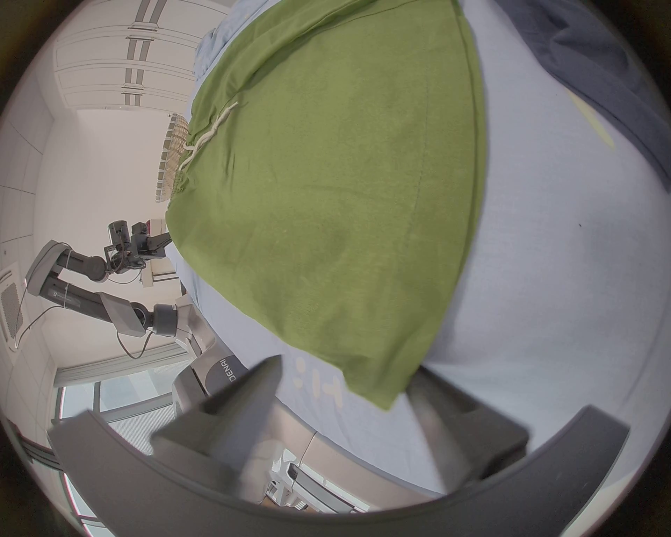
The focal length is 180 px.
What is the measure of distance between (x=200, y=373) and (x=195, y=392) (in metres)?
0.03

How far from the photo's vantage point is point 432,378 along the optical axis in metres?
0.07

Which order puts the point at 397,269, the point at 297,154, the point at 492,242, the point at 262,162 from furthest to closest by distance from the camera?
the point at 262,162
the point at 297,154
the point at 397,269
the point at 492,242

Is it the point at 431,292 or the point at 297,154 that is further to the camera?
the point at 297,154

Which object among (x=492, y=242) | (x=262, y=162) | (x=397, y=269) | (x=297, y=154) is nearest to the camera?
(x=492, y=242)

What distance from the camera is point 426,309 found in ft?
0.22

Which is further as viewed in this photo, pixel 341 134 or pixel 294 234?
pixel 294 234

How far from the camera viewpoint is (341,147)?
0.265 ft

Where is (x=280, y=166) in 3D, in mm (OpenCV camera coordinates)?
(-38, -72, 113)

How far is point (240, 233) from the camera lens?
15.4 centimetres

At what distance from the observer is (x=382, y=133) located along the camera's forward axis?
0.222ft

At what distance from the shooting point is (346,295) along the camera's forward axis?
8.8 centimetres

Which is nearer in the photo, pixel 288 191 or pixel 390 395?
pixel 390 395

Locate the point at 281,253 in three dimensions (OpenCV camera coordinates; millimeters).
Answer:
(-36, -10, 117)

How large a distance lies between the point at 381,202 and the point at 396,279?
0.03m

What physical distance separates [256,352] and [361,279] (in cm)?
16.2

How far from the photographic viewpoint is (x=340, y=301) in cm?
8.9

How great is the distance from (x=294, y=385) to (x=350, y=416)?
0.06 m

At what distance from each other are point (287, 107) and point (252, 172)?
6.2 centimetres

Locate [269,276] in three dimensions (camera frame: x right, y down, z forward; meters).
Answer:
(-0.044, 0.005, 0.119)

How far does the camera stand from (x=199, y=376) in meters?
0.20

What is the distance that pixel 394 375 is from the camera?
0.08 meters
